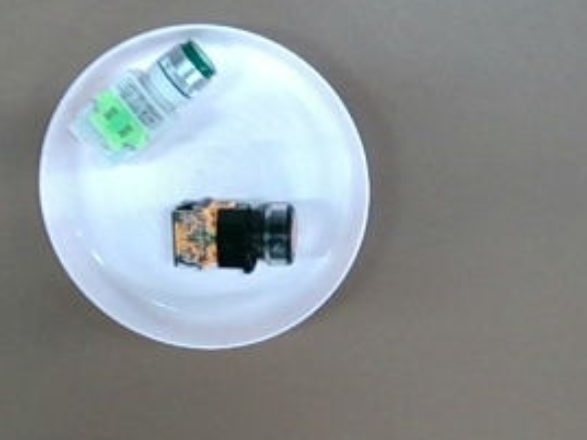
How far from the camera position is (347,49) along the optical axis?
1.546ft

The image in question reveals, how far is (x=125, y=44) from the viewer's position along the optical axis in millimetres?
458

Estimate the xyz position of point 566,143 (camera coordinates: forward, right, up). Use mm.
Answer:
(475, 155, 44)

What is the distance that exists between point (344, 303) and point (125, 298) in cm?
12.8

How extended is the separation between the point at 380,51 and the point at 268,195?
103 millimetres

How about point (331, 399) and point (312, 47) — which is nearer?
point (312, 47)

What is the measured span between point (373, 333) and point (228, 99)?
0.532ft

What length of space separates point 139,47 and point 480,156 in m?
0.199

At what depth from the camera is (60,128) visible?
473 mm

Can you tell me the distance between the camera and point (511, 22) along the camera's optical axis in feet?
1.516

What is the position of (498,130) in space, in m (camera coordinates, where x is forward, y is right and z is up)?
(0.476, 0.116, 0.051)

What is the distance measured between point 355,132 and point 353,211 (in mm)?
46

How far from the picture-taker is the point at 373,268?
1.634 ft

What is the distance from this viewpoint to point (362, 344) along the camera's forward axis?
20.04 inches

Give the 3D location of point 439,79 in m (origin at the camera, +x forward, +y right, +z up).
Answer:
(0.472, 0.082, 0.079)

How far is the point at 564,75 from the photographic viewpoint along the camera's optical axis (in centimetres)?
46.7

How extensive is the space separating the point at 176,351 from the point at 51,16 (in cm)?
20.6

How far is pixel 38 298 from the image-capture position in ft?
1.685

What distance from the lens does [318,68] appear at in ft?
1.557
